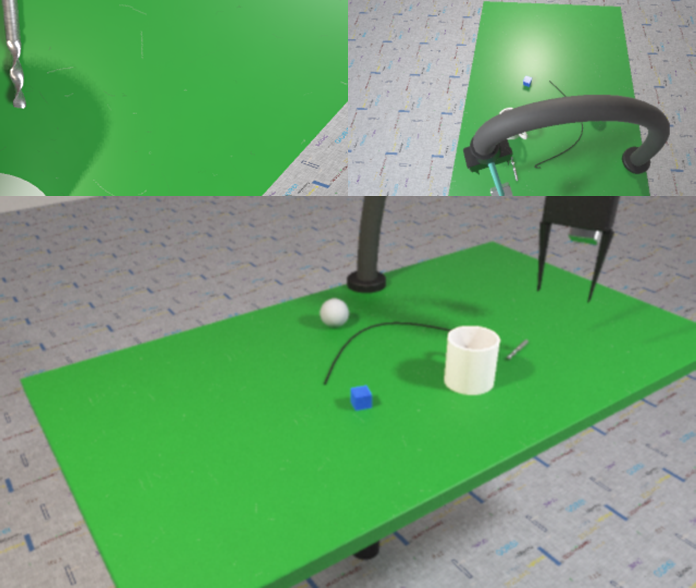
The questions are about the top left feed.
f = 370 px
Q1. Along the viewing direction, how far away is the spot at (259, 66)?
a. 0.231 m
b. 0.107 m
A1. a

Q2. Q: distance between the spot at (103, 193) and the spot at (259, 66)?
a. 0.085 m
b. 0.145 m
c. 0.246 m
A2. b

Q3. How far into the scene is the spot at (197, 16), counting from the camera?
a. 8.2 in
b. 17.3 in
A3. a

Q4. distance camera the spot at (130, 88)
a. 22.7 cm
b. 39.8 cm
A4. a

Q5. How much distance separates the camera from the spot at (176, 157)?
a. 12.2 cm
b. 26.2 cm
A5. b

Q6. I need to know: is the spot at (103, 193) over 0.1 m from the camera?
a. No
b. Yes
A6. b

